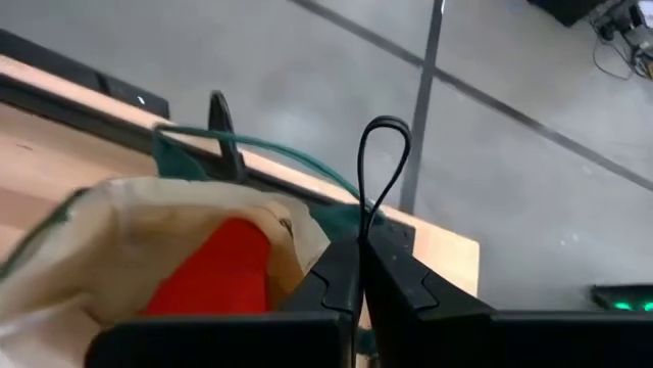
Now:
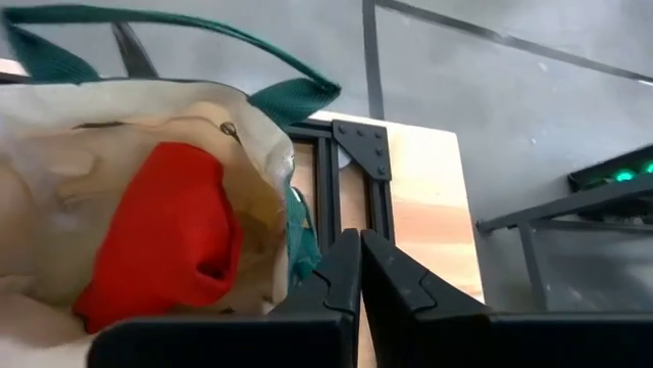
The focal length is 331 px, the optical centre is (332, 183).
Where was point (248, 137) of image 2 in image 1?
[300, 237]
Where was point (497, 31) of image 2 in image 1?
[546, 125]
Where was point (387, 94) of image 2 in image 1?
[425, 162]
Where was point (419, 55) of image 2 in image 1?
[465, 132]
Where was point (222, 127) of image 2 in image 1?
[281, 220]
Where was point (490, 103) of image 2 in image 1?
[525, 194]
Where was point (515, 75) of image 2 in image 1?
[557, 172]
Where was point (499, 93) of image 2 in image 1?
[537, 186]
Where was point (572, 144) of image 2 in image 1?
[604, 256]
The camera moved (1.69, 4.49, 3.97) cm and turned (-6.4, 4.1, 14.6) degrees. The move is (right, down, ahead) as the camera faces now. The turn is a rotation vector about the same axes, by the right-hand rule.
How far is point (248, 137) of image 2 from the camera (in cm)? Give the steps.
Match in image 1: (300, 237)
Lens distortion: small
With the camera's turn undone = (300, 237) rotated by (6.4, -4.1, -14.6) degrees = (287, 209)
Parallax in y = 209 - 137 = 72 px
Pixels from centre = 209 - 183 = 26 px
Depth = (focal length · move down - pixels from centre · move ahead) / parallax = (331 · 4.49 - 26 · 3.97) / 72 = (1486.19 - 103.22) / 72 = 1382.97 / 72 = 19.2 cm
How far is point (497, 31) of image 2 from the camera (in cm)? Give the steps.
Match in image 1: (546, 125)
Lens distortion: small
With the camera's turn undone = (546, 125) rotated by (6.4, -4.1, -14.6) degrees = (495, 40)
Parallax in y = 40 - 31 = 9 px, too small to triangulate
Depth ≈ 207.7 cm
